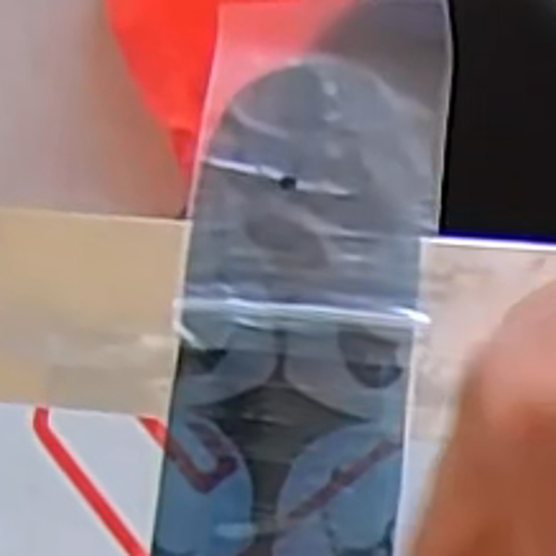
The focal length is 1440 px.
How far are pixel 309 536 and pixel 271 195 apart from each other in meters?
0.094

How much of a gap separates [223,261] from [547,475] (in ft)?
0.457

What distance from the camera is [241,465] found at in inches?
14.33

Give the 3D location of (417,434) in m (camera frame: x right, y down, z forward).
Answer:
(0.035, 0.040, 0.364)

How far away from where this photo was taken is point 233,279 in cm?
38.1

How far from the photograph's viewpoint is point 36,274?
1.279ft

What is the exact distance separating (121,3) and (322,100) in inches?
16.05

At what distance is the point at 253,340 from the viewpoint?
0.376m

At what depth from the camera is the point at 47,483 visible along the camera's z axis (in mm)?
365

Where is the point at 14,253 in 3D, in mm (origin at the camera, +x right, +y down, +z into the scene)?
(-73, -7, 393)

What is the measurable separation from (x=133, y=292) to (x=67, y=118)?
0.597 metres

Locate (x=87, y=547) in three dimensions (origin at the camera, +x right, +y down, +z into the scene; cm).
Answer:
(-4.8, 6.8, 35.7)

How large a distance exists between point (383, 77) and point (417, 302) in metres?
0.068

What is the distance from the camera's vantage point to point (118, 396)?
37.4cm

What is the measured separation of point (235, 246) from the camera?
0.385 metres

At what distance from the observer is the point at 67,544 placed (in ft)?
1.171

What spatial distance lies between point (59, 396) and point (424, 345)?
0.316 ft

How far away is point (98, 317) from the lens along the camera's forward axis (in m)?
0.384
